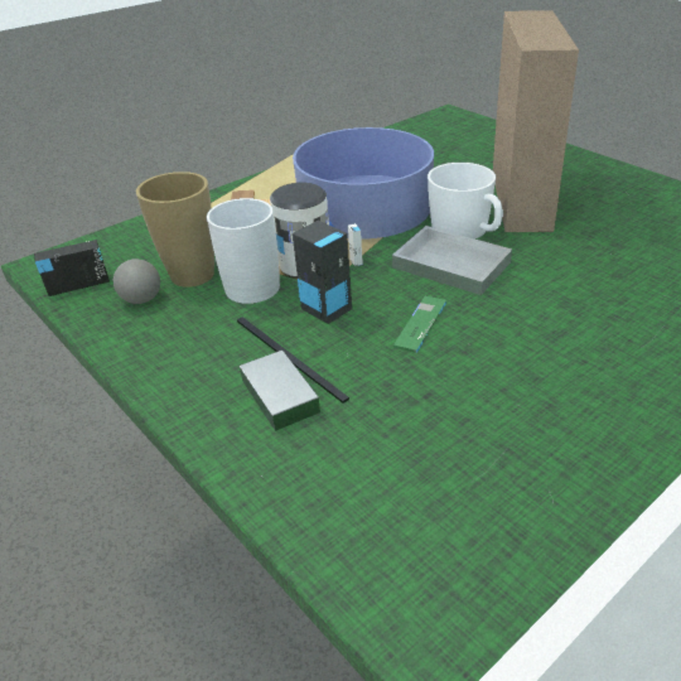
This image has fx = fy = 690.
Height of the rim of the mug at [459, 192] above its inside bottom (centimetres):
8
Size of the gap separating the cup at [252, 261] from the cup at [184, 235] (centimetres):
1
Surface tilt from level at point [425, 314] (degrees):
0
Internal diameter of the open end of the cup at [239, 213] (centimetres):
8
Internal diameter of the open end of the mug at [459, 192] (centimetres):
9
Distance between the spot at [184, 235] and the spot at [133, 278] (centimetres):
8
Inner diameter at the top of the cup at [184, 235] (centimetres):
8
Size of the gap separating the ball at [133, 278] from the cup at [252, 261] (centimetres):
8
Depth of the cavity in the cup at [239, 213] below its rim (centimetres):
11
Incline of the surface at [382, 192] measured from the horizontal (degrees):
89
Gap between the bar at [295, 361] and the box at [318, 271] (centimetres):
7
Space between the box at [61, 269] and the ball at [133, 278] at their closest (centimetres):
4
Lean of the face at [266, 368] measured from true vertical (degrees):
90
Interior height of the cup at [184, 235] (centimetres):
13
